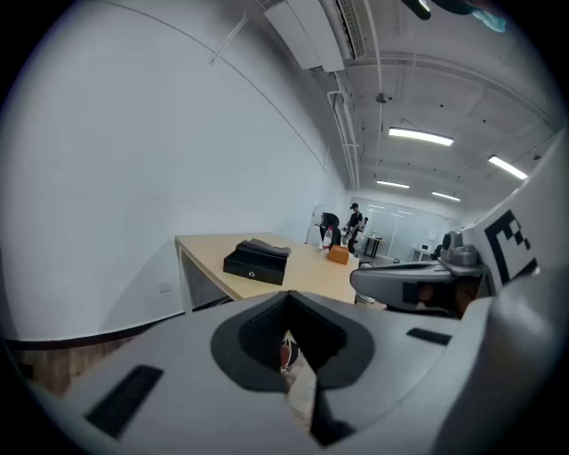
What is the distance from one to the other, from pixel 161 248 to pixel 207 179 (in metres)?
0.550

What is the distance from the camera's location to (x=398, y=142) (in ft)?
8.426

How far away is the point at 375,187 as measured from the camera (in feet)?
14.874

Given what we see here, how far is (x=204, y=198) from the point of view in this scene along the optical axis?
2.783ft

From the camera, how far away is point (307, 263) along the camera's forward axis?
2.551 ft

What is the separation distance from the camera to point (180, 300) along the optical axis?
2.586 ft

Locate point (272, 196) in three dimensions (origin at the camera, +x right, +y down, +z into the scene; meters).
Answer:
(-0.147, -0.351, 1.475)

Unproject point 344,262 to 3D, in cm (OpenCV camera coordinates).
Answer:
(40.9, 24.1, 87.5)

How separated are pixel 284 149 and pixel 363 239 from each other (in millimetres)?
4408

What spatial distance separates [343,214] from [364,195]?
3.786 feet

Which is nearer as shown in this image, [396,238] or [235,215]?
[235,215]

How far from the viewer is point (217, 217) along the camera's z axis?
0.966 metres

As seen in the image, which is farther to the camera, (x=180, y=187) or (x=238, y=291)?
(x=180, y=187)

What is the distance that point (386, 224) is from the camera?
14.206ft

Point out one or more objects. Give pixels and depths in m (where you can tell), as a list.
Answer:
- drawer box (254, 264)
- table (204, 249): 0.636 m

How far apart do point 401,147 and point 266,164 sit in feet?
13.096

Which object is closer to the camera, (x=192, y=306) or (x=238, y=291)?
(x=238, y=291)

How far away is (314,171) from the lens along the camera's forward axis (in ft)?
7.352
